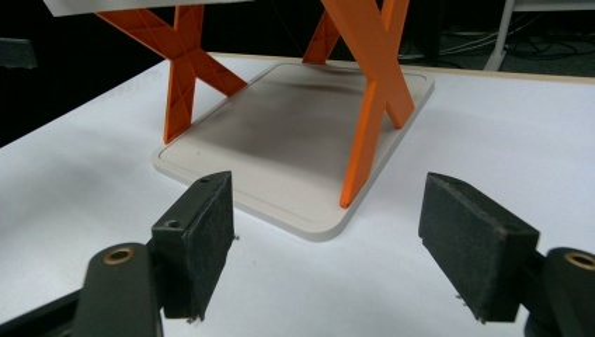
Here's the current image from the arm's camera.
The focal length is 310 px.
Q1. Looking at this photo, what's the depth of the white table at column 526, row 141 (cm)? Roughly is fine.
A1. Approximately 26 cm.

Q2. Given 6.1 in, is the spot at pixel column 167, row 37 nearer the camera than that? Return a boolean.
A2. false

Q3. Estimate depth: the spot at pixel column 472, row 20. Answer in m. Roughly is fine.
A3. Its depth is about 1.88 m.

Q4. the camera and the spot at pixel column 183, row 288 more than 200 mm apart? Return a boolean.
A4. false

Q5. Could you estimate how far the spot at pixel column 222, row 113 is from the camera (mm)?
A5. It's roughly 388 mm from the lens.

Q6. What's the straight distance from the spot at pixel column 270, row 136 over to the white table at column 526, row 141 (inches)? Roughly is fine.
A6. My estimate is 9 in.

